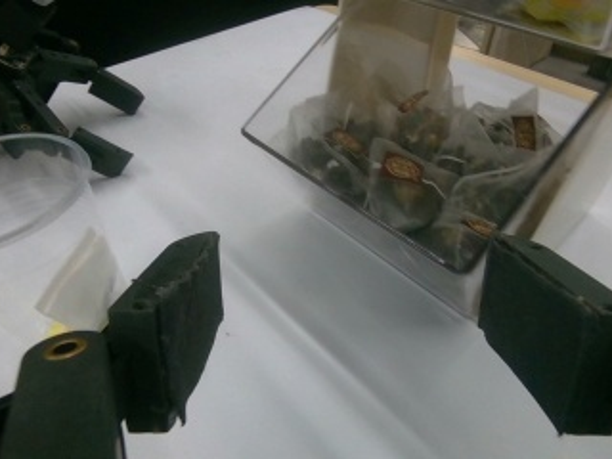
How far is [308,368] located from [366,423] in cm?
3.6

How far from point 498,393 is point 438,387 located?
0.026 m

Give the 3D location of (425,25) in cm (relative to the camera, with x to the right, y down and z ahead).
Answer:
(6.6, -11.2, 22.7)

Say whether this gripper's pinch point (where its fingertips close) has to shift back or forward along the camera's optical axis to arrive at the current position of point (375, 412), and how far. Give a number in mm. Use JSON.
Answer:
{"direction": "forward", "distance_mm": 70}

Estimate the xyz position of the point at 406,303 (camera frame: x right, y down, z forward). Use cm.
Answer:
(5.4, 3.9, 22.2)

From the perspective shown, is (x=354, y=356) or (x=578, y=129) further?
(x=354, y=356)

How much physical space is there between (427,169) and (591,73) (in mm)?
73

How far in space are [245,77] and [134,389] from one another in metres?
0.390

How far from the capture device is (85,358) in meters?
0.062

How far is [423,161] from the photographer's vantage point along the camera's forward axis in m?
0.203

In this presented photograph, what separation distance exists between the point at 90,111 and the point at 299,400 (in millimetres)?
323

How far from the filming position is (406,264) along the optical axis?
209 mm

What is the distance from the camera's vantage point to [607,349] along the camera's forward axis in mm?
66

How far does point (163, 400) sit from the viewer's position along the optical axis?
2.77 inches

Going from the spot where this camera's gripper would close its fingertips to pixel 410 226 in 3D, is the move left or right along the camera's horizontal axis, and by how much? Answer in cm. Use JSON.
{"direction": "right", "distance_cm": 3.6}

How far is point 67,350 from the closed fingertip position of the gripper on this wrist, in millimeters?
68

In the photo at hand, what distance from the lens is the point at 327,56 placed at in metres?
0.211

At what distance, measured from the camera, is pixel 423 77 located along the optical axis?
24.0 centimetres

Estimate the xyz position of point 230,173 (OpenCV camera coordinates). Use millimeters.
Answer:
(-55, -41, 307)

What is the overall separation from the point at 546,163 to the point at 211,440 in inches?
6.70

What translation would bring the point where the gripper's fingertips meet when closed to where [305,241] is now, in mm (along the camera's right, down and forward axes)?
(-11, 1, 143)

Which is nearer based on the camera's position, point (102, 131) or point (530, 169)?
point (530, 169)

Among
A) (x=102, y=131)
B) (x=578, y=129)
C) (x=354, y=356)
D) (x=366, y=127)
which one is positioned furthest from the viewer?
(x=102, y=131)

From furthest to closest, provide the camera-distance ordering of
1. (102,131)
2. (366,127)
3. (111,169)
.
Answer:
(102,131)
(111,169)
(366,127)

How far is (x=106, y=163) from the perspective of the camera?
292 millimetres

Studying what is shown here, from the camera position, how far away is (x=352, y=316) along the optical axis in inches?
8.55

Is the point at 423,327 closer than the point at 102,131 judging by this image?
Yes
